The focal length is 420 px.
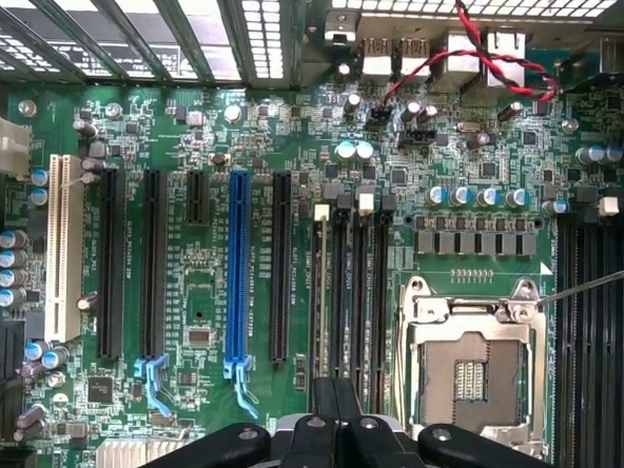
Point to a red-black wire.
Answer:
(472, 50)

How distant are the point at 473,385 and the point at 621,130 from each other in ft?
0.497

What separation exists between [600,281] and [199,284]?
0.177 meters

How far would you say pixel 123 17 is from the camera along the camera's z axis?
14.2 centimetres

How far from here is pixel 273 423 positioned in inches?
8.00

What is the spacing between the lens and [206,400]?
0.661ft

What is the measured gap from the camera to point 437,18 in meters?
0.174

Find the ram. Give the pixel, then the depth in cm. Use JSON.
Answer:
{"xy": [316, 294], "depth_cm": 20.4}

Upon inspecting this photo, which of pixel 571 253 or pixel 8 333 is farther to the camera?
pixel 571 253

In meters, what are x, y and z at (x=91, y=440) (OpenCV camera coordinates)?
(-0.108, 0.101, 0.198)

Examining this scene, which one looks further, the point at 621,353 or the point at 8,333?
the point at 621,353

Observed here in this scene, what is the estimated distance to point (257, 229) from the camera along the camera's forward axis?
0.205 m

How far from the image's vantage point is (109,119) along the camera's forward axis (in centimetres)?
20.1

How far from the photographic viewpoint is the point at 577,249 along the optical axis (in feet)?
0.695

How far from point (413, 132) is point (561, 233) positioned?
9.2 cm

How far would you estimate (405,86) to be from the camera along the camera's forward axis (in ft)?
0.683

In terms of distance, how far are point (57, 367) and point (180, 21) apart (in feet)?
0.542

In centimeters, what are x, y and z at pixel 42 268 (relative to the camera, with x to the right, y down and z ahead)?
(-13.2, 1.7, 19.8)
